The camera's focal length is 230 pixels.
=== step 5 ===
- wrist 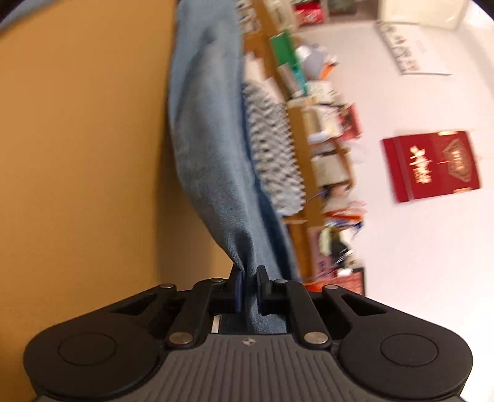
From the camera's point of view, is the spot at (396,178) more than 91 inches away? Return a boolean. False
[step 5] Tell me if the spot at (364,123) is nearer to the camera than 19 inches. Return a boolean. False
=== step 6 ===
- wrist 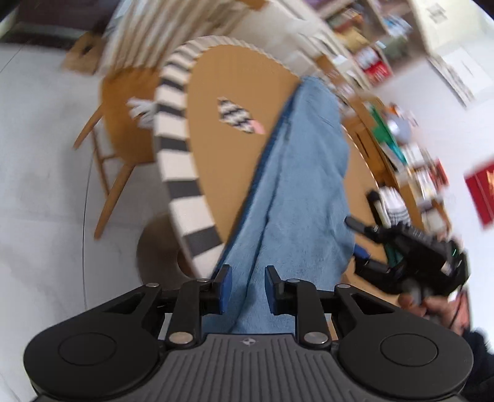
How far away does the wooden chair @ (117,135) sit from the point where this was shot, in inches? The depth is 19.1 inches.
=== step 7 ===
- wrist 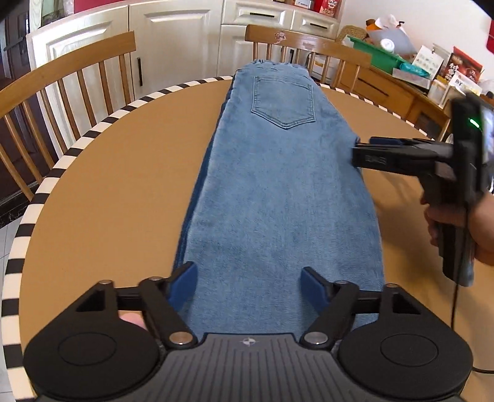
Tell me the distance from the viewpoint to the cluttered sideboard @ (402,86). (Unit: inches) Somewhere near 27.0 inches.
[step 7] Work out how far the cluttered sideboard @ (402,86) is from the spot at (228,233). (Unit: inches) About 39.8 inches apart.
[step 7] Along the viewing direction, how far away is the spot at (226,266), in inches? It's roughly 6.2 inches from the lens.
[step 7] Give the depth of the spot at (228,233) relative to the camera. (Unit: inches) Looks like 6.8 inches.
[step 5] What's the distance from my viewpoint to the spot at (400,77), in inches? 41.7 inches, roughly.
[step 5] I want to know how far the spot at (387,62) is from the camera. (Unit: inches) 42.5 inches.
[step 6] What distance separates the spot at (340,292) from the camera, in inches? 3.4 inches, roughly.
